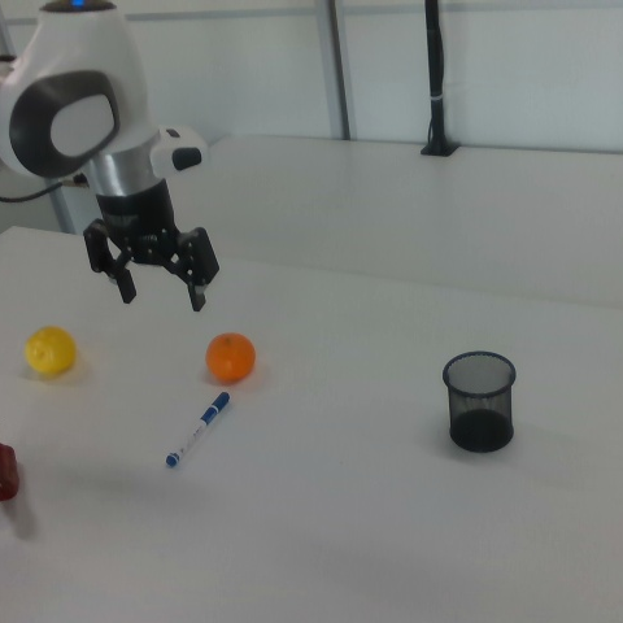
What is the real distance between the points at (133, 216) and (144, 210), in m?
0.01
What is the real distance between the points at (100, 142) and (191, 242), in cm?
16.6
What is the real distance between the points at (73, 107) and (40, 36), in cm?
7.6
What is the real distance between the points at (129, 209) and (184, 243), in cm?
7.5
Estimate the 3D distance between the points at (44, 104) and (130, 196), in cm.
16.6
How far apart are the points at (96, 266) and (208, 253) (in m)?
0.14
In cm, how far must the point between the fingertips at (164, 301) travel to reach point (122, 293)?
5.0
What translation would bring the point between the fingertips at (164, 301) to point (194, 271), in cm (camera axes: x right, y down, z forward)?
4.3, -3.3, -4.5
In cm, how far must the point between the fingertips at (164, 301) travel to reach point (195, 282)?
7.2
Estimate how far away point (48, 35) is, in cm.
69.8
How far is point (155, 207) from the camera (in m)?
0.83
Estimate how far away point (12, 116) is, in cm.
66.5
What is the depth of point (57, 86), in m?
0.68
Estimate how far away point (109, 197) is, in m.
0.82
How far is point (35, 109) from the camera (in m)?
0.67
